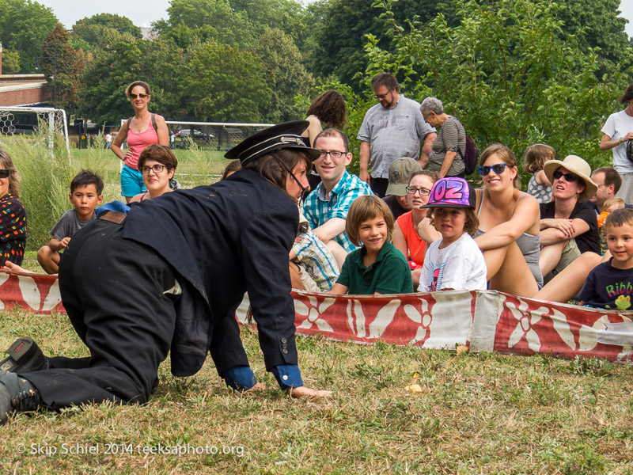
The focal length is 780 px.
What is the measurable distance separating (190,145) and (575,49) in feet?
25.2

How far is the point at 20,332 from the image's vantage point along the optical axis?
19.3ft

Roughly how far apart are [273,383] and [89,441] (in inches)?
57.7

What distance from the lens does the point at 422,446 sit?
11.1 feet

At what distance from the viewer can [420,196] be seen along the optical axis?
6809 mm

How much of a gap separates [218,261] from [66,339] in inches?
91.9

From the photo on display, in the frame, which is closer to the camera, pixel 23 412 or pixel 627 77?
pixel 23 412

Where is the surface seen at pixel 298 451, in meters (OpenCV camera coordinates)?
(-0.07, 0.87, 3.20)

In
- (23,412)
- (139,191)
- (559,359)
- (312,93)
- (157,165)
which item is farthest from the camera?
(312,93)

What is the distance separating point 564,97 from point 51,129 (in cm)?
757

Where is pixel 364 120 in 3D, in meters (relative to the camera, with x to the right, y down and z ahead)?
(0.60, -1.46, 9.79)

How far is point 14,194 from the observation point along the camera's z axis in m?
7.86

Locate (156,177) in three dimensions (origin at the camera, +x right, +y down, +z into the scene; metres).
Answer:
(-1.49, -0.56, 7.28)

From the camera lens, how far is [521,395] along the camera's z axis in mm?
4125

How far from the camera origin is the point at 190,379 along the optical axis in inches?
178

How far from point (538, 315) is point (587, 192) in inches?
81.5

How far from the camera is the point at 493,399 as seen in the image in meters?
4.14

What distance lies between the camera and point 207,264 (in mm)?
3834

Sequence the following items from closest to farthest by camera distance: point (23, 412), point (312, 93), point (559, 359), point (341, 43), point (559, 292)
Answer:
1. point (23, 412)
2. point (559, 359)
3. point (559, 292)
4. point (341, 43)
5. point (312, 93)

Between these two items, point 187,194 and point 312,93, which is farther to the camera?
point 312,93

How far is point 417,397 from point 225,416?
1.06m

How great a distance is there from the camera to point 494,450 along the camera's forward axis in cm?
335

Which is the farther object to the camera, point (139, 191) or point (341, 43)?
point (341, 43)
